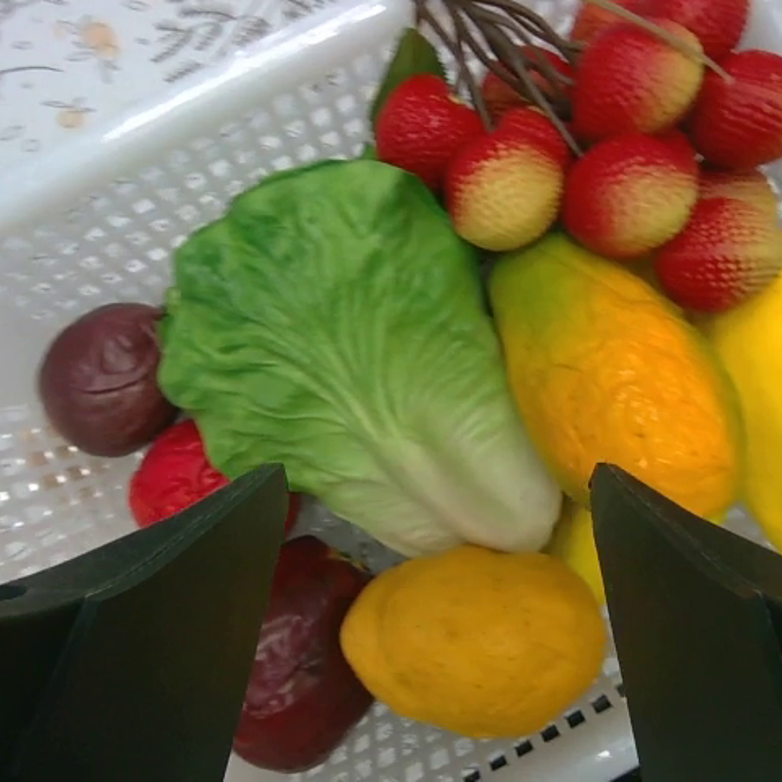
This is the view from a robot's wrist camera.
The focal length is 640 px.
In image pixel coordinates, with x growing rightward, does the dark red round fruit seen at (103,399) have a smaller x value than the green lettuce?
Yes.
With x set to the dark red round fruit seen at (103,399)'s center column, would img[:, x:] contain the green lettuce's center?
Yes.
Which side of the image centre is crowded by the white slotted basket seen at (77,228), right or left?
Left.
